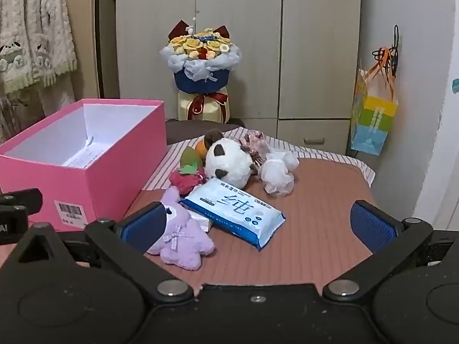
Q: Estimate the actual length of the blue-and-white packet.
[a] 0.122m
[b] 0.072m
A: [a] 0.122m
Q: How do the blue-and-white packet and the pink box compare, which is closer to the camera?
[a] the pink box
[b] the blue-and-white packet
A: [a] the pink box
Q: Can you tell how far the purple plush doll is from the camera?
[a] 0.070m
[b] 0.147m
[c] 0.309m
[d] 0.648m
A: [c] 0.309m
